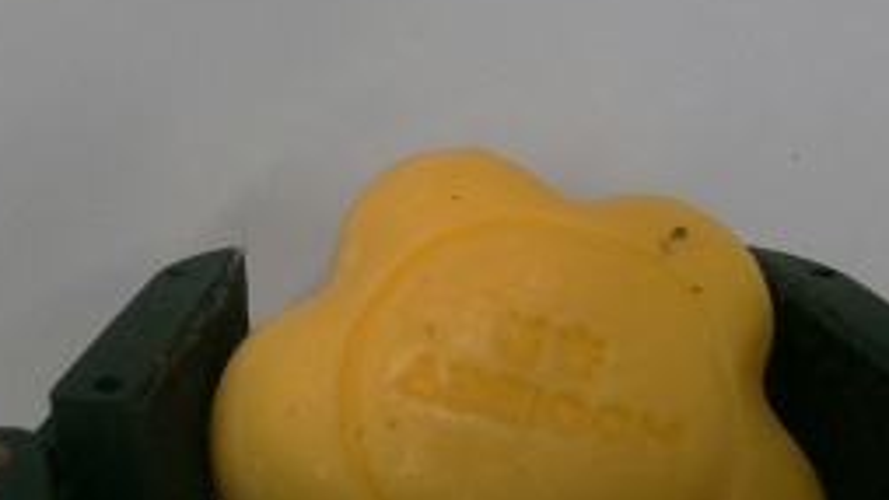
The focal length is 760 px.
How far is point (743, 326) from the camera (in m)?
0.080
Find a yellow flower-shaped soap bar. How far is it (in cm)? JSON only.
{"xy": [509, 459], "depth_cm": 6.8}
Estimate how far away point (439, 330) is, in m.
0.072
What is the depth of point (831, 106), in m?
0.140
